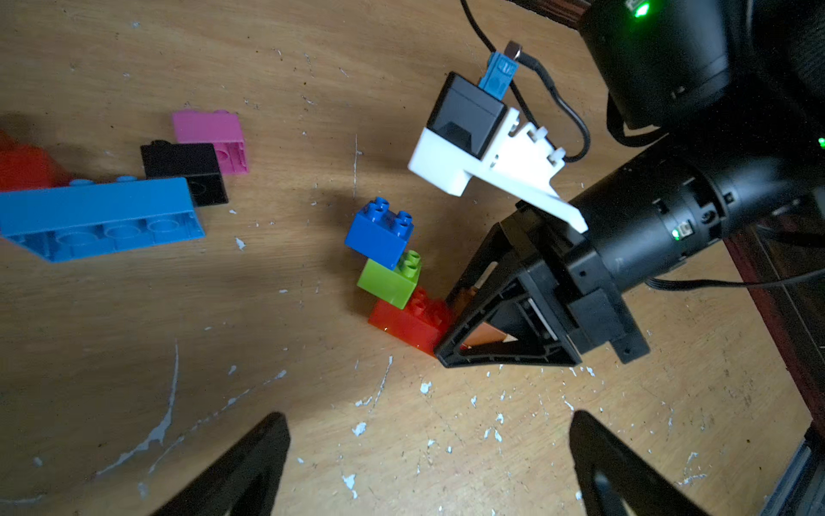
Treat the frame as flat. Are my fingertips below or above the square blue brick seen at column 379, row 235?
below
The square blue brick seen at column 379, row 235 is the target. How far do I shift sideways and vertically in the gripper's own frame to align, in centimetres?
left by 2.2 cm, up by 3.0 cm
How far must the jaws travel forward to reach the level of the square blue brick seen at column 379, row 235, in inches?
roughly 3.2 in
